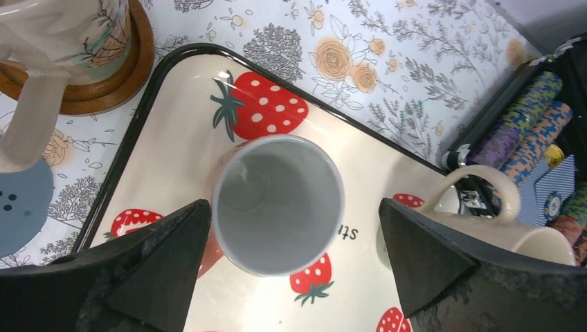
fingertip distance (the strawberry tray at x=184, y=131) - 5.5 in
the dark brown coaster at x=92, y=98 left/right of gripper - left
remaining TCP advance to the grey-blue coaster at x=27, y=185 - 1.7 in
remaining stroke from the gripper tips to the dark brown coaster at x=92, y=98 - 3.7 in
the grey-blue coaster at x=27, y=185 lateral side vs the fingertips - left
